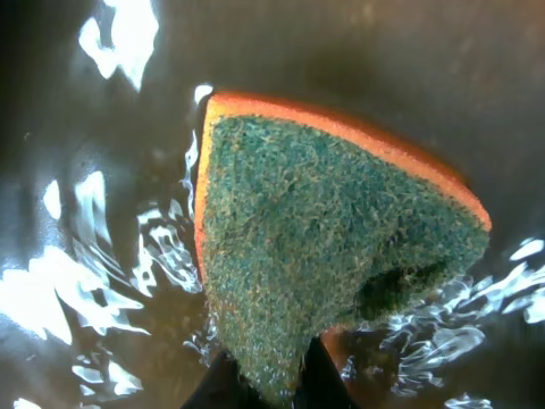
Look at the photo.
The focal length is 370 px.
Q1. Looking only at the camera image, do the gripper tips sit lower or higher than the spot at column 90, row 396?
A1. higher

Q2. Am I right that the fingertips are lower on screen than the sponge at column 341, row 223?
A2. yes

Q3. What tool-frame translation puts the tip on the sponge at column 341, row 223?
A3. right by 1.4cm; up by 3.8cm; back by 0.8cm

